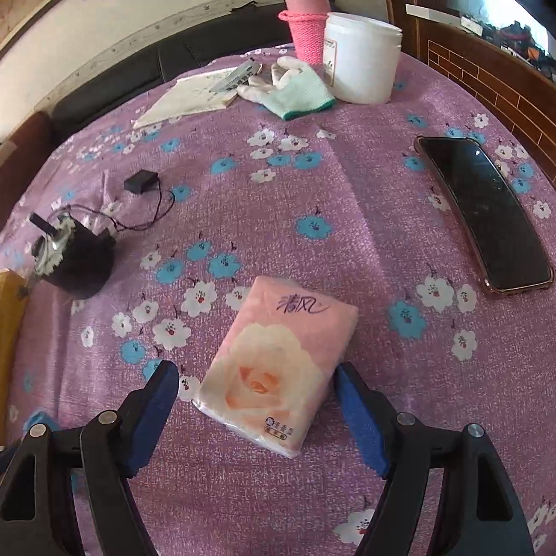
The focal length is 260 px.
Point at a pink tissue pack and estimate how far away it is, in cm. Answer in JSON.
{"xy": [276, 363], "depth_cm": 11.2}
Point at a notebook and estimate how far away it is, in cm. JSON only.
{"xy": [186, 100], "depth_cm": 33.5}
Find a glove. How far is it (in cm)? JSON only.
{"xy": [290, 92], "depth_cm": 22.2}
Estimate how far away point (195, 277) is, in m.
0.18
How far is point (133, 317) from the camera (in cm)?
17.7
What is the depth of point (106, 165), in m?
0.31
